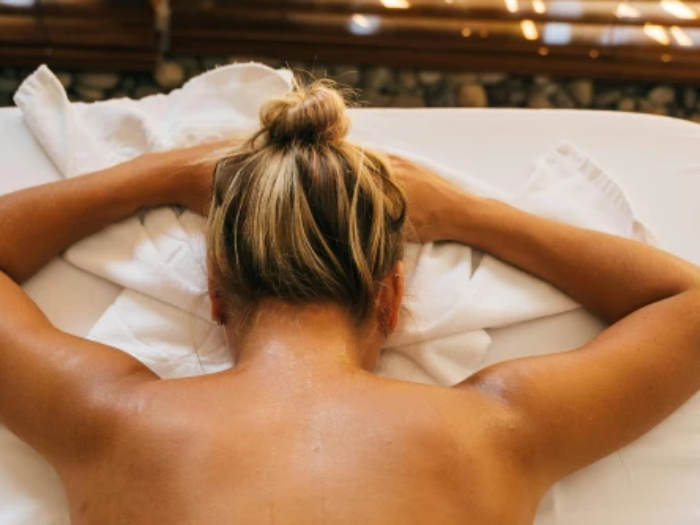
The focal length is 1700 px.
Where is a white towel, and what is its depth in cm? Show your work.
Position in the image: (180, 234)
Edge pixels: (57, 167), (648, 238)
Size in pixels = sqrt((648 - 57)^2 + (238 - 167)^2) = 595 px
Real size: about 53.0 cm
Depth = focal length * real size / size in pixels = 1700 * 53.0 / 595 = 151.4 cm
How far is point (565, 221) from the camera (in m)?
1.560
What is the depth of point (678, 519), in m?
1.453
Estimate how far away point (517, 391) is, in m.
1.359
